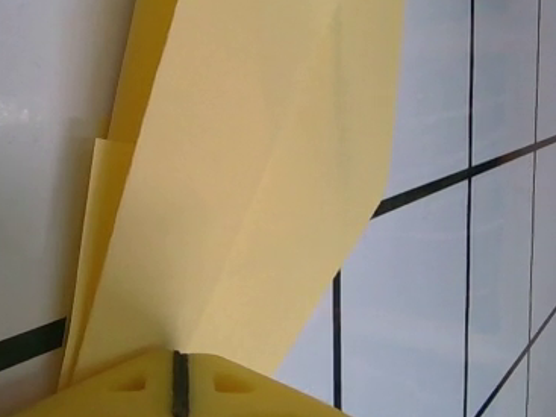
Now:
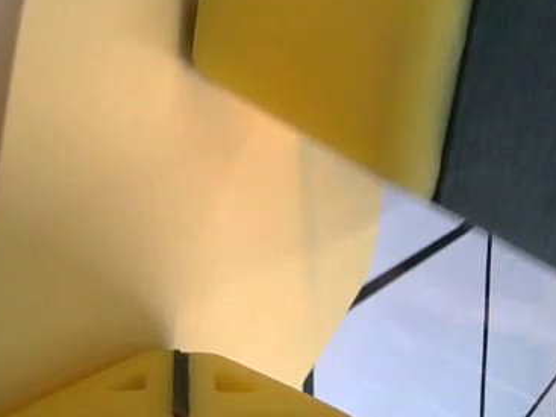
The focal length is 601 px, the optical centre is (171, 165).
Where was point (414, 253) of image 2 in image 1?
[413, 188]
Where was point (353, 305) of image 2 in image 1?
[370, 218]
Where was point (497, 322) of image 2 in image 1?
[476, 280]
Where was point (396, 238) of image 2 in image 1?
[400, 169]
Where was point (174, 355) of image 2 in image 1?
on the gripper
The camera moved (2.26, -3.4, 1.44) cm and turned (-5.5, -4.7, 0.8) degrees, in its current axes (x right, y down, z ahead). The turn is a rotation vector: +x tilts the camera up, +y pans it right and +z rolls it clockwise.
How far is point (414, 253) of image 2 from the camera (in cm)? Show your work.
In image 1: (413, 188)
Lens distortion: small
With the camera's turn undone = (413, 188) rotated by (5.5, 4.7, -0.8) degrees = (473, 126)
Shift in y = 126 - 253 = -127 px
Pixels from centre = 126 - 165 = -39 px
Depth = (focal length * move down - pixels from centre * move ahead) / shift = (601 * (-3.4) - (-39) * 1.44) / (-127) = (-2043.4 - (-56.16)) / (-127) = -1987.24 / (-127) = 15.6 cm
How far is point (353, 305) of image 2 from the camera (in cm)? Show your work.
In image 1: (370, 218)
Lens distortion: small
With the camera's turn undone = (370, 218) rotated by (5.5, 4.7, -0.8) degrees = (426, 158)
Shift in y = 158 - 305 = -147 px
Pixels from centre = 158 - 165 = -7 px
Depth = (focal length * move down - pixels from centre * move ahead) / shift = (601 * (-3.4) - (-7) * 1.44) / (-147) = (-2043.4 - (-10.08)) / (-147) = -2033.32 / (-147) = 13.8 cm
